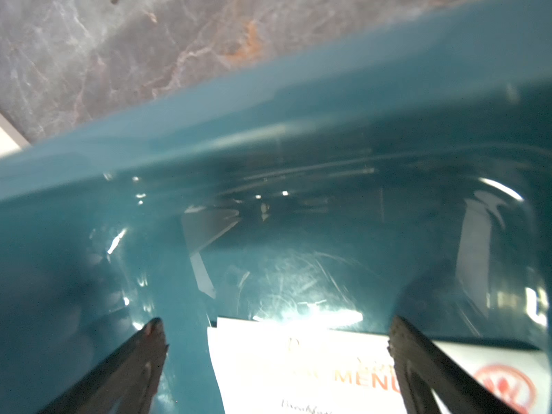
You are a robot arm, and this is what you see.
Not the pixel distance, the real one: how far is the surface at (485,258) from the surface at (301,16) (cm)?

It comes to 10.8 centimetres.

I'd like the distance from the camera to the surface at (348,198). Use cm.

About 9.5 centimetres.

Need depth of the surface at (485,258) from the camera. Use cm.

It's roughly 8.6 centimetres from the lens.

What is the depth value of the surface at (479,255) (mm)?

The camera is 86 millimetres from the surface at (479,255).

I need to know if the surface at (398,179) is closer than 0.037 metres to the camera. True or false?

False

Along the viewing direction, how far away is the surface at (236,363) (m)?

Around 0.135 metres.

